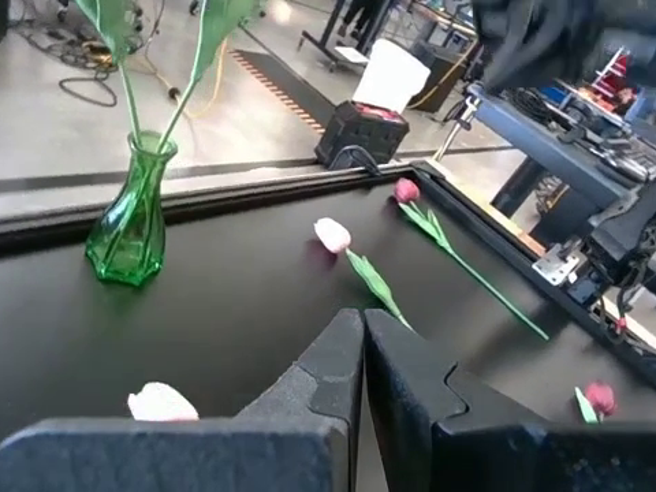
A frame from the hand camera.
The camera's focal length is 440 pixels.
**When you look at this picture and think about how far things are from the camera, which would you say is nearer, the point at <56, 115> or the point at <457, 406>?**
point at <457, 406>

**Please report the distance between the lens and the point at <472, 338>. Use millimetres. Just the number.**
556

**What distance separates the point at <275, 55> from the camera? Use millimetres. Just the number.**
4073

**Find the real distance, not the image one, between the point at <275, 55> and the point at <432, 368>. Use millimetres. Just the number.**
4406

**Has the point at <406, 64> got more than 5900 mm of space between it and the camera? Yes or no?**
no

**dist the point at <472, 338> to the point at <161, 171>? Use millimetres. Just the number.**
412

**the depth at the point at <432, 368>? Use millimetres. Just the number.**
72

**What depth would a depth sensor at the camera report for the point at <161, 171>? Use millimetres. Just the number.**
356

